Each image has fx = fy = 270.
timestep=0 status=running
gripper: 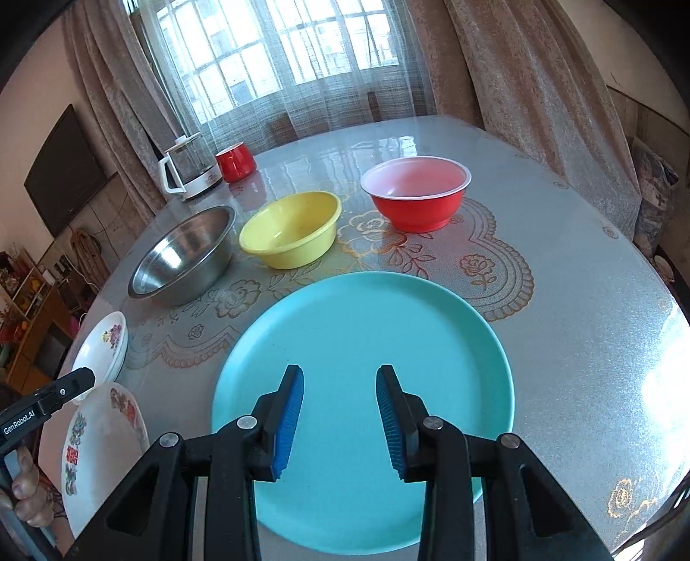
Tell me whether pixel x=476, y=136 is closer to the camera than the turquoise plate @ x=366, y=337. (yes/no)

no

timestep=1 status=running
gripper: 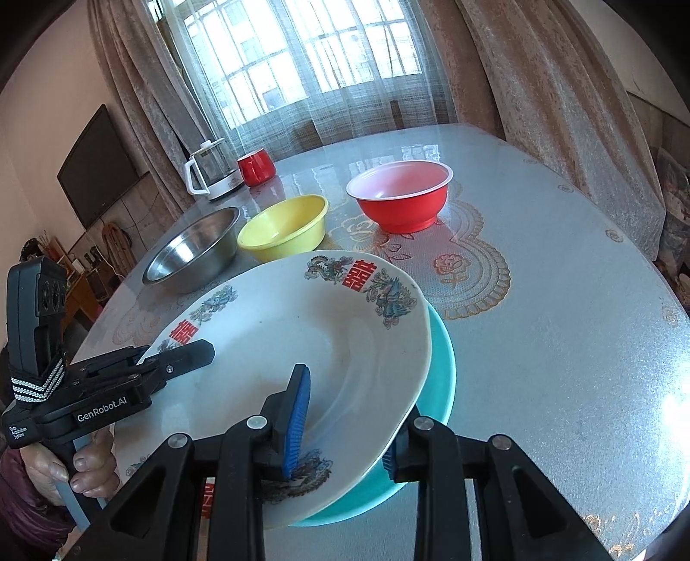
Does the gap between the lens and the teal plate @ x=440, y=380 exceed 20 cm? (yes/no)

no

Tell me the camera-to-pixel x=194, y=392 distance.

16.2 cm

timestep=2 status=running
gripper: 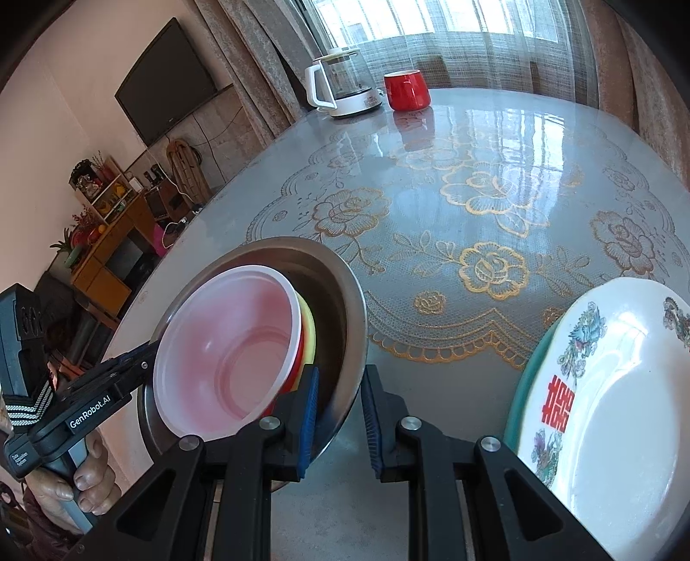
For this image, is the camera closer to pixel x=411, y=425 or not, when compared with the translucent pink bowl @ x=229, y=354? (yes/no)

yes

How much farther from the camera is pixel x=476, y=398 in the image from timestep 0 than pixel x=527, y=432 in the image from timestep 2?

7.1 cm

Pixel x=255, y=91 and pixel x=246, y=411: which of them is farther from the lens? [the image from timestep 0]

pixel x=255, y=91

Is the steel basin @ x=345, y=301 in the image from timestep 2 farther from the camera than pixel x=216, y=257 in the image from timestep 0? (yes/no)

no

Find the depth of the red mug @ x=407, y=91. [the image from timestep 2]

38.6 cm

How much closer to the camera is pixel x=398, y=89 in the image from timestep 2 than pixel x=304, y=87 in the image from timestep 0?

38.3 cm

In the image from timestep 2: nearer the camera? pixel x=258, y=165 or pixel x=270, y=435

pixel x=270, y=435

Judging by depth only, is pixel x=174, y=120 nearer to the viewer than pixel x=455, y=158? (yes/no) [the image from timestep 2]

no

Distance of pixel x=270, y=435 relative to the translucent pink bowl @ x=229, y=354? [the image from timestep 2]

13.1 cm

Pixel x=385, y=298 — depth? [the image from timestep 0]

21.2 cm

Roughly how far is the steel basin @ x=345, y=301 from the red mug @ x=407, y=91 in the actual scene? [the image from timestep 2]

50.3 cm

